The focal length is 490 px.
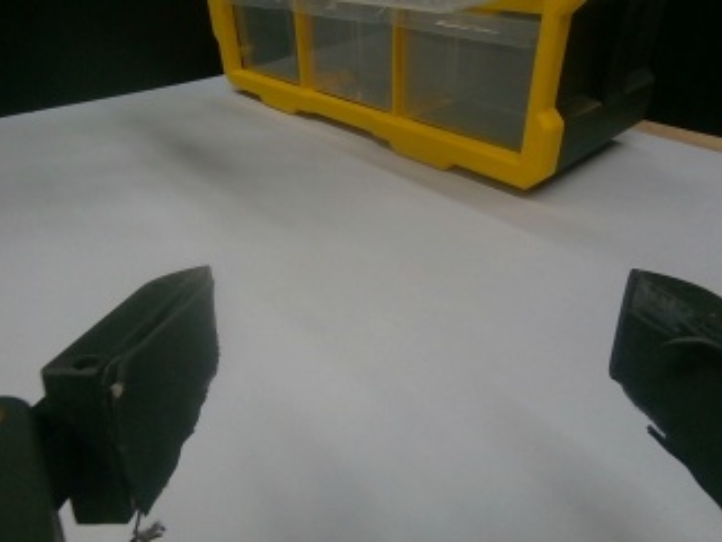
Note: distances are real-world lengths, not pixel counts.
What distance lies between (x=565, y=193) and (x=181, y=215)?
252 millimetres

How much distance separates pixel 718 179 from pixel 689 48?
1.112 m

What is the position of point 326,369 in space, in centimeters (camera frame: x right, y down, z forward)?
(-1.4, 4.1, 20.3)

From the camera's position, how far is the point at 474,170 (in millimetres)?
334

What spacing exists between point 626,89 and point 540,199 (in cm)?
9.8

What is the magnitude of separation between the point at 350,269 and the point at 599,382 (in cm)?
12.9

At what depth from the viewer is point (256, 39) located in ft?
1.610

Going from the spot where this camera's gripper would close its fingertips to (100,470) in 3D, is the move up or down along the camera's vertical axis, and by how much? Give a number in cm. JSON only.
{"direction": "down", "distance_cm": 2.1}

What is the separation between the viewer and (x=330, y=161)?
0.380 meters

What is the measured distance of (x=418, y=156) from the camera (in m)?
0.369

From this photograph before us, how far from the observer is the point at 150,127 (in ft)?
1.510

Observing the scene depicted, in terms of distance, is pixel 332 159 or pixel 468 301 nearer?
pixel 468 301

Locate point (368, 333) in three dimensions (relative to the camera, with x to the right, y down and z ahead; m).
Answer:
(0.004, 0.028, 0.220)

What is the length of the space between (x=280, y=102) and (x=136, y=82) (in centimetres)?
22.3

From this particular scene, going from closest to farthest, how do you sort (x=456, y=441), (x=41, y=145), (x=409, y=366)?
(x=456, y=441) < (x=409, y=366) < (x=41, y=145)

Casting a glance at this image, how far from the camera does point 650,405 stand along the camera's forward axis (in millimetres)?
80

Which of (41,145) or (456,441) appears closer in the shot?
(456,441)

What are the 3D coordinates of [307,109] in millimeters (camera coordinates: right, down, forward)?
(-49, -149, 454)

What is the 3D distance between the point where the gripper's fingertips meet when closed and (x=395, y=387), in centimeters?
9.1

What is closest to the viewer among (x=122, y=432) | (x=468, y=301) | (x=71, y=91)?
(x=122, y=432)

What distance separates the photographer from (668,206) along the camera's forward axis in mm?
304

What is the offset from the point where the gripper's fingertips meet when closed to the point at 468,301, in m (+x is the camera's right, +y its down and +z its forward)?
(0.042, 0.008, 0.123)

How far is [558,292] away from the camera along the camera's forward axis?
0.784 feet

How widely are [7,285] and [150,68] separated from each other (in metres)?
0.412

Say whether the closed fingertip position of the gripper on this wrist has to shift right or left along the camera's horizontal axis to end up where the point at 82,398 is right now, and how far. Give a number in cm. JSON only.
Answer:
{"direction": "left", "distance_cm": 4.6}

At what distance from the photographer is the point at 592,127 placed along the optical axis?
317mm

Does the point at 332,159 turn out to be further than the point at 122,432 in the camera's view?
Yes
